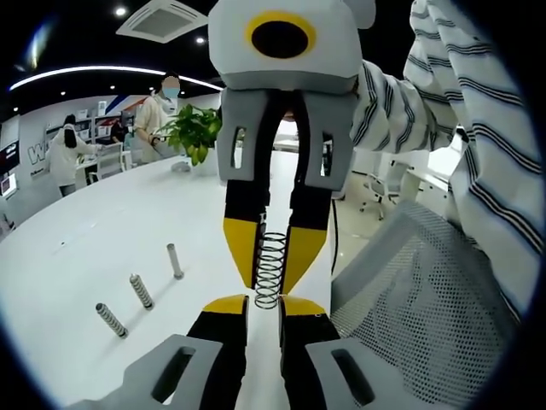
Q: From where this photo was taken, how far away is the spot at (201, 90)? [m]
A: 4.930 meters
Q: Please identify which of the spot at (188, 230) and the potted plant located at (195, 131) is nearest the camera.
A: the spot at (188, 230)
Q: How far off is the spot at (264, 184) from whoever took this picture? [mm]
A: 105 millimeters
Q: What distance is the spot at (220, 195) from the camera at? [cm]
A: 56.8 centimeters
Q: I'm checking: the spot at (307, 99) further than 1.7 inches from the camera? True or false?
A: true
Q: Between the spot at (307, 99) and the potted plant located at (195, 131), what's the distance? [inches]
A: 26.6 inches
